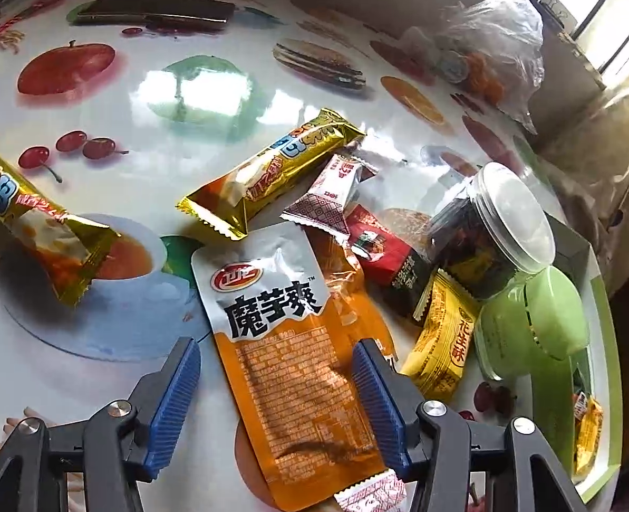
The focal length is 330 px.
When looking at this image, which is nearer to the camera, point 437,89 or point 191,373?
point 191,373

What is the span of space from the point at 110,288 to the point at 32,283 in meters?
0.04

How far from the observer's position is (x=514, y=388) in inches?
7.00

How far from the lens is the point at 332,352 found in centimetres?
13.1

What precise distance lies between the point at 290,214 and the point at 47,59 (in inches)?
9.65

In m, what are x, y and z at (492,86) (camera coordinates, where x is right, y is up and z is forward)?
(0.283, 0.258, 0.396)

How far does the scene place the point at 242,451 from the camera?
10.9 centimetres

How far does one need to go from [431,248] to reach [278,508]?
16.6 centimetres

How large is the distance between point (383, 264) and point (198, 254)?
0.09m

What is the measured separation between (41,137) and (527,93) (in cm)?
54.5

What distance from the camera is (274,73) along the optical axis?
0.23m

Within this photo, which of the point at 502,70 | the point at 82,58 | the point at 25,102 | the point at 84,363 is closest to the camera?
the point at 84,363

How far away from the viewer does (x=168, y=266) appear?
0.13m

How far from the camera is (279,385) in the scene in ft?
0.40

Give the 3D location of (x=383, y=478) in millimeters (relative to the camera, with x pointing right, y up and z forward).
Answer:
(32, -93, 112)

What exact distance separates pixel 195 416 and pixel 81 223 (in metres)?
0.09

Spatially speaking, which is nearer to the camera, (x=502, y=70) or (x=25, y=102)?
(x=25, y=102)

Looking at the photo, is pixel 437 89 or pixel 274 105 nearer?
pixel 274 105

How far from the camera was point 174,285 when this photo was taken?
12.9 centimetres

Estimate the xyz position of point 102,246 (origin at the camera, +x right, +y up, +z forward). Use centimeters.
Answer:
(-8.4, 0.4, 11.0)

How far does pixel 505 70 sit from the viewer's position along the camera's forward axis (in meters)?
0.35

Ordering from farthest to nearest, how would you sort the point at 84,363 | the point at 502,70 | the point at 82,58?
the point at 502,70 → the point at 82,58 → the point at 84,363

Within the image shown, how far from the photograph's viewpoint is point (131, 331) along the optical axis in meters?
0.11
